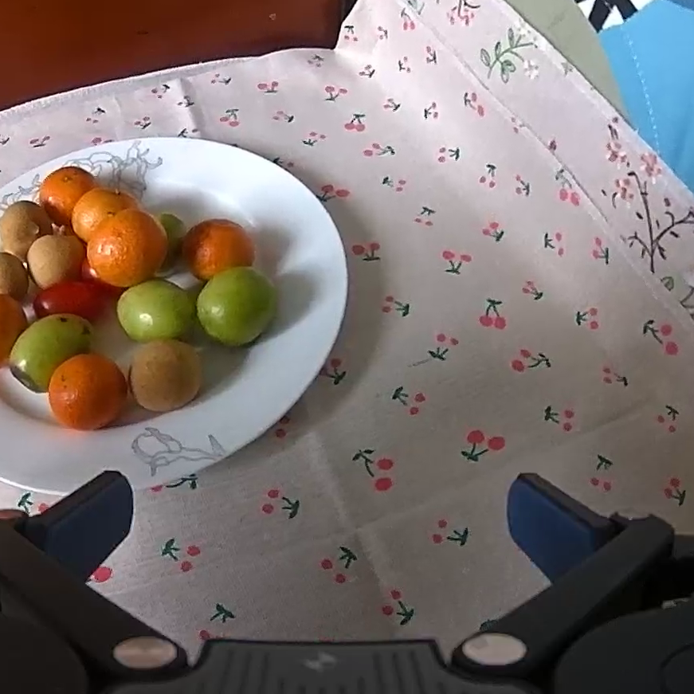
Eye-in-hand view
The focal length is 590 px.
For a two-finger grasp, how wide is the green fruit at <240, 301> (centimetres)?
3.1 cm
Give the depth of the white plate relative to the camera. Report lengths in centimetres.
20.6 cm
